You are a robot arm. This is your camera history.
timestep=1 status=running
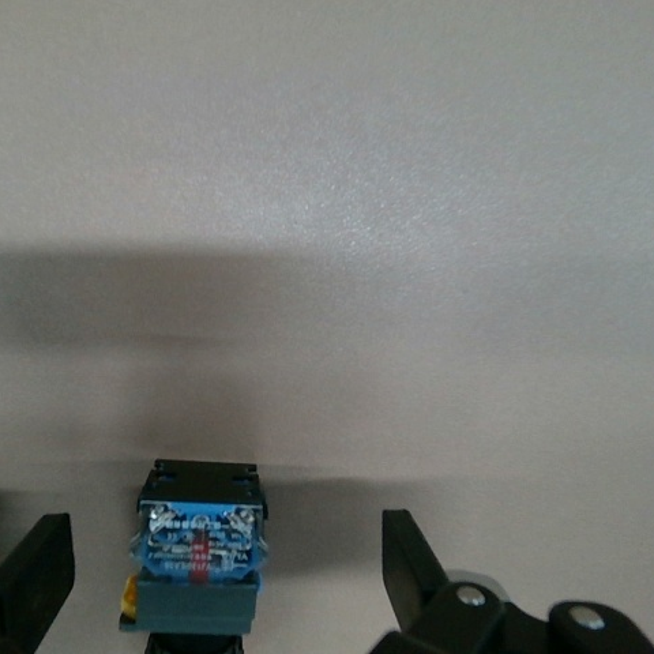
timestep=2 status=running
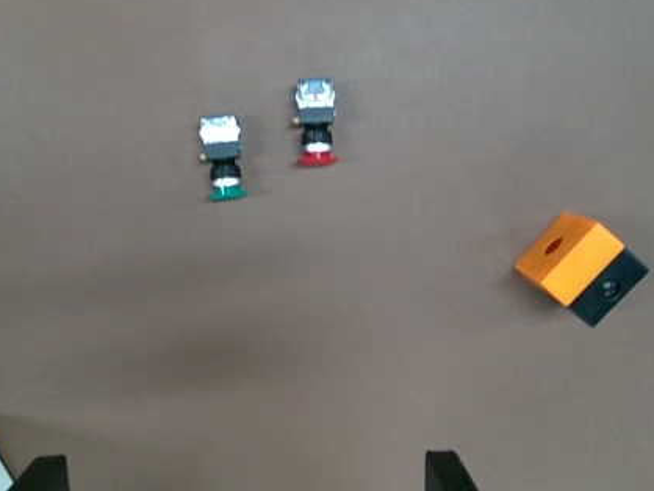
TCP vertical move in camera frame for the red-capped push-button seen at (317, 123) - up
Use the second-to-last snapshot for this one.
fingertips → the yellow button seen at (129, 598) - 0.035 m
